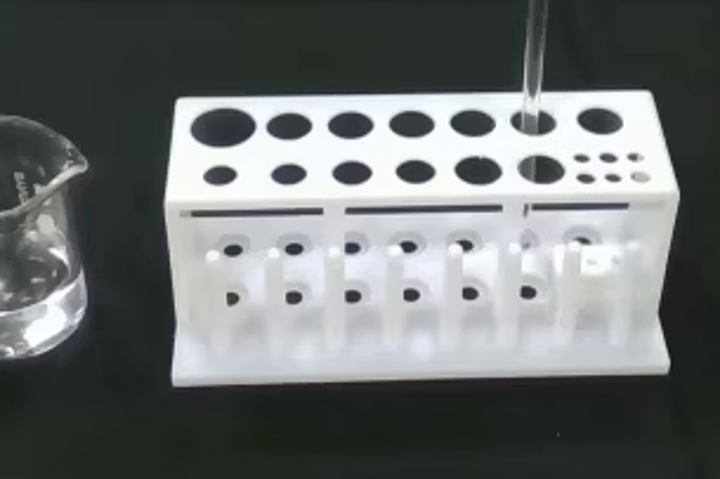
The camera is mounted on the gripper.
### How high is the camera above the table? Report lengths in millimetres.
531 millimetres

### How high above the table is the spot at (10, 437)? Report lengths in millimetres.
0 millimetres

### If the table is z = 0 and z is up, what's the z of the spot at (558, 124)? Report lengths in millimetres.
88 millimetres

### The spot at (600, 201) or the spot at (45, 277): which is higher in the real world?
the spot at (600, 201)

